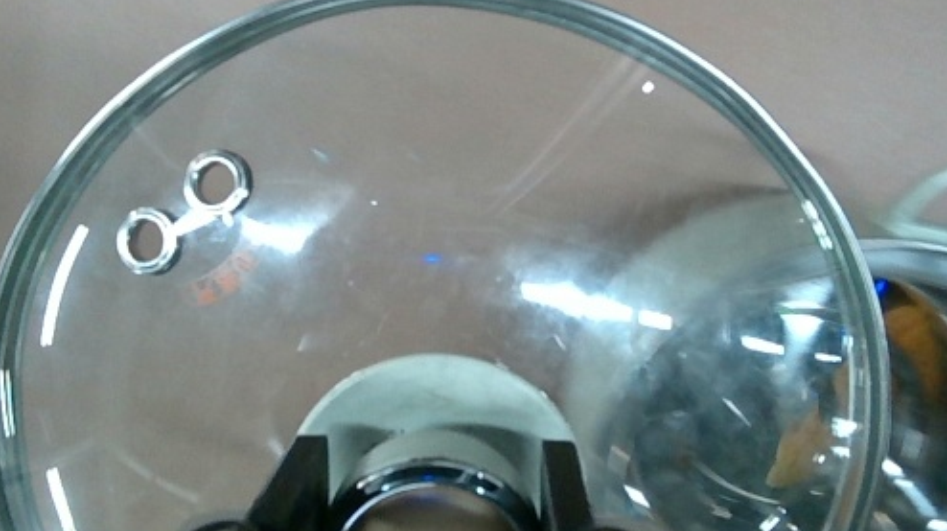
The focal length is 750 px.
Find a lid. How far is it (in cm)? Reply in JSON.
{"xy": [278, 206], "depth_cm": 21.4}
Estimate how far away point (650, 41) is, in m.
0.185
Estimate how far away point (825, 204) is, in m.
0.191
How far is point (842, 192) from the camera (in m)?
0.419
